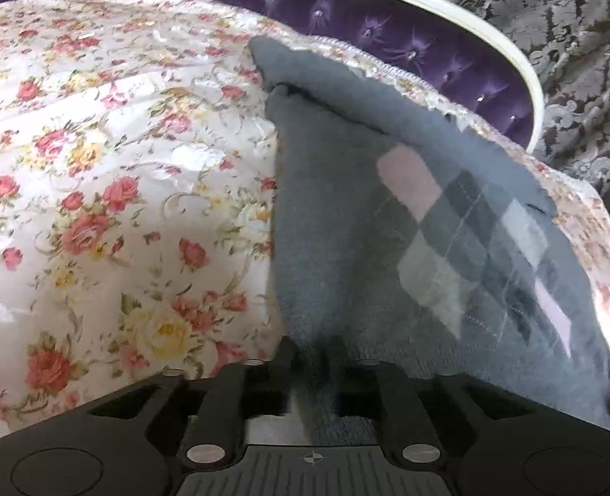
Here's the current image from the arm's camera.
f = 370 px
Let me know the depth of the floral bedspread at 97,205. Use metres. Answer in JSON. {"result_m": 0.174}
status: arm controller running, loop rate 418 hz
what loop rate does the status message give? 418 hz
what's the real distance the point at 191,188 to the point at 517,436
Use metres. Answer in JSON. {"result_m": 0.185}
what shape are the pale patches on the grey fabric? diamonds
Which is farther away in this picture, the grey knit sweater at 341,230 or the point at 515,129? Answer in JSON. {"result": "point at 515,129"}
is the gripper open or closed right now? slightly open
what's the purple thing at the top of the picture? it's a tufted purple headboard with a pale frame.
